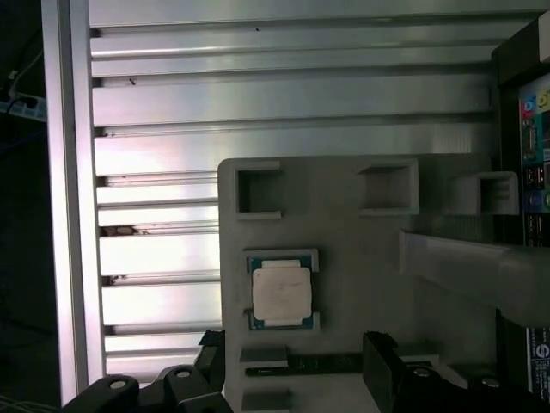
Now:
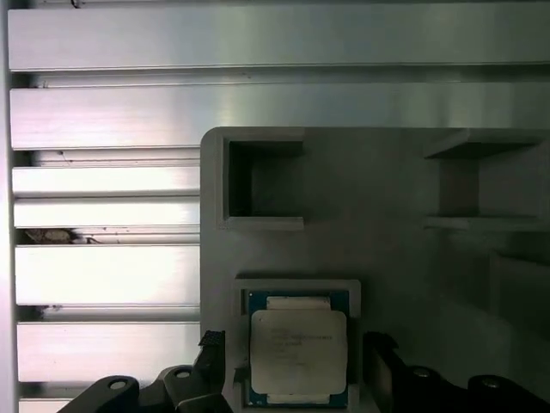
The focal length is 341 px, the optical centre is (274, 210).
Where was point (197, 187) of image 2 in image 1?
[215, 196]
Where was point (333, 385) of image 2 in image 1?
[304, 313]
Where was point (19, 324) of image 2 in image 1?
[103, 288]
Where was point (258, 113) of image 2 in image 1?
[252, 148]
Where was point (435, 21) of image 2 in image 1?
[360, 88]
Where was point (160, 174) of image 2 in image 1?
[191, 188]
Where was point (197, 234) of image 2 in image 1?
[216, 226]
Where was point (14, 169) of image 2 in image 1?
[97, 189]
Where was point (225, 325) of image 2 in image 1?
[236, 281]
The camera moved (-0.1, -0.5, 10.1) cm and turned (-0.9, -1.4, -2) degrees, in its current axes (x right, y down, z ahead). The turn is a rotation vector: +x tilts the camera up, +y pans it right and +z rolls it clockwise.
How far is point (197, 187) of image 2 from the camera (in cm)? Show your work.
In image 1: (215, 196)
Lens distortion: small
Corrected for the turn = (215, 196) rotated by (0.9, 1.4, 2) degrees = (224, 189)
Shift in x = 224 - 197 = 27 px
Pixels from centre = 224 - 274 = -50 px
Depth = (focal length · move right - pixels from centre · move ahead) / shift = (341 · (-0.1) - (-50) · 10.1) / 27 = (-34.1 - (-505)) / 27 = 470.9 / 27 = 17.4 cm
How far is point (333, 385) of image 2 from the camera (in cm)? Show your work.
In image 1: (304, 313)
Lens distortion: small
Corrected for the turn = (304, 313) rotated by (0.9, 1.4, 2) degrees = (309, 309)
Shift in y = 309 - 385 = -76 px
Pixels from centre = 309 - 210 = 99 px
Depth = (focal length · move down - pixels from centre · move ahead) / shift = (341 · (-0.5) - 99 · 10.1) / (-76) = (-170.5 - 999.9) / (-76) = -1170.4 / (-76) = 15.4 cm
